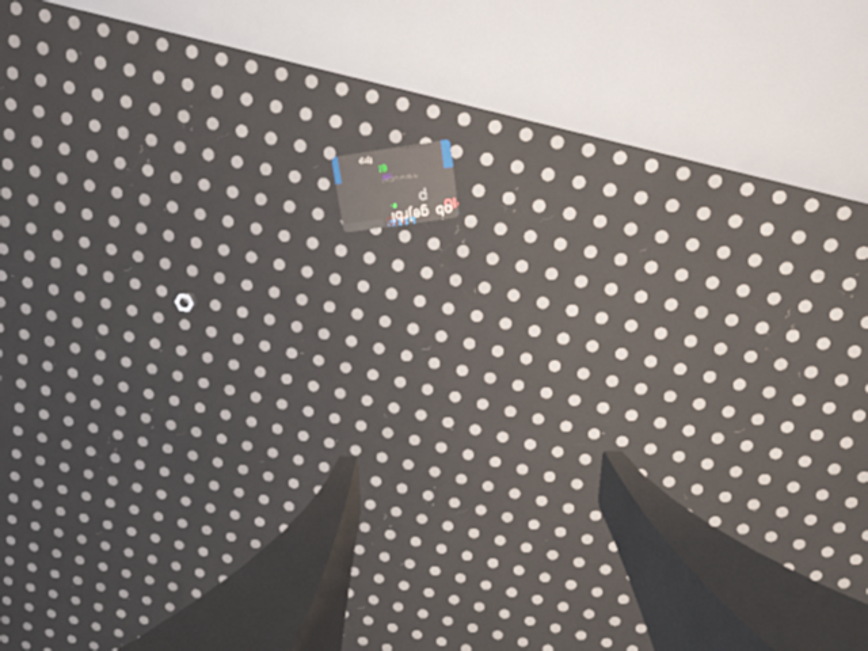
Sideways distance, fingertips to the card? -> Close to 0.033 metres left.
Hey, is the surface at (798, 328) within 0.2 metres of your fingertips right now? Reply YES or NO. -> NO
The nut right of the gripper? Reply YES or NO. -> NO
